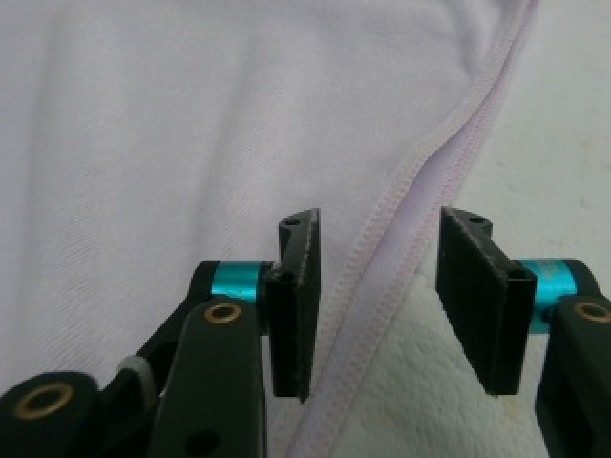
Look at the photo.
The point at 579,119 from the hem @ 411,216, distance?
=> roughly 8.6cm
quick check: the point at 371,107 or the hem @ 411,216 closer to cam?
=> the hem @ 411,216
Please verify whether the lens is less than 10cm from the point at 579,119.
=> no
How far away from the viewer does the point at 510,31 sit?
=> roughly 19.7cm
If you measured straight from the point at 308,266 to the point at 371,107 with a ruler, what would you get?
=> roughly 11.7cm
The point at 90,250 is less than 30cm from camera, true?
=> yes
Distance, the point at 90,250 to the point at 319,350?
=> roughly 8.8cm
